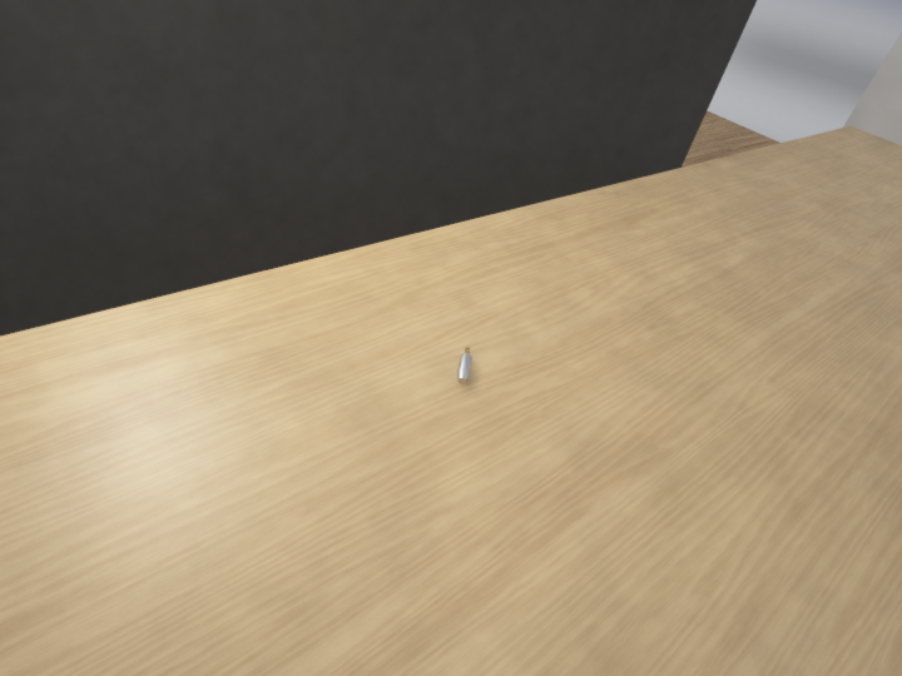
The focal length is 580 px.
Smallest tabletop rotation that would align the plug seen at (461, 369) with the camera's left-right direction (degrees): 82°
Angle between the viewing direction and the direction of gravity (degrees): 51°
